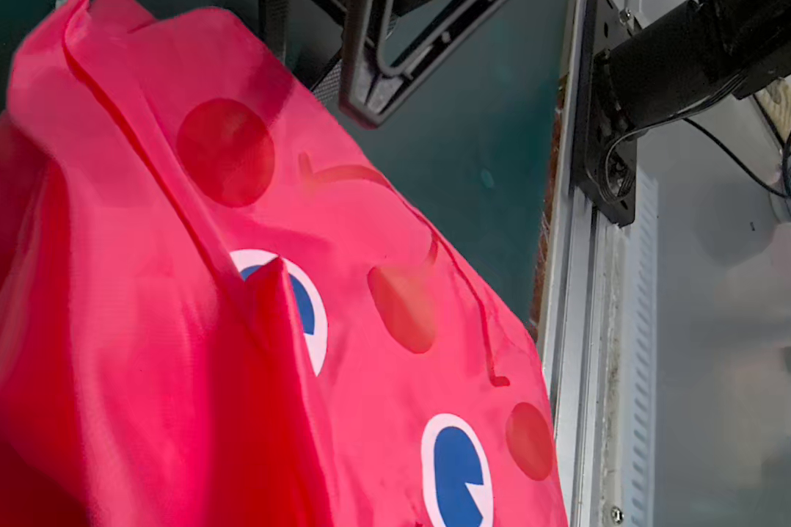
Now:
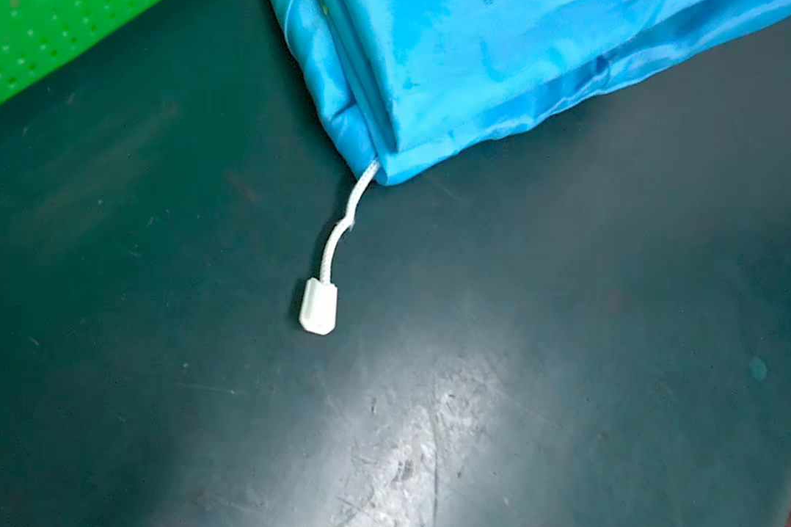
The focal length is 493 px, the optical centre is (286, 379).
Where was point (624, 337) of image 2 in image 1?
[376, 145]
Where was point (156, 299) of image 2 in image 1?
out of view
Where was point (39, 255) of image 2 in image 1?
out of view
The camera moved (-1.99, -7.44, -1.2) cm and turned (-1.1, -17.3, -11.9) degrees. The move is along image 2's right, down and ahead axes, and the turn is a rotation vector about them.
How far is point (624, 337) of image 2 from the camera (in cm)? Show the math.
Same point in image 1: (376, 145)
Lens distortion: small, but non-square pixels can throw off triangulation
Estimated depth ~ 22.3 cm
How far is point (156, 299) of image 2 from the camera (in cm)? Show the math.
Same point in image 1: out of view, so can't triangulate
Estimated depth ~ 16.4 cm
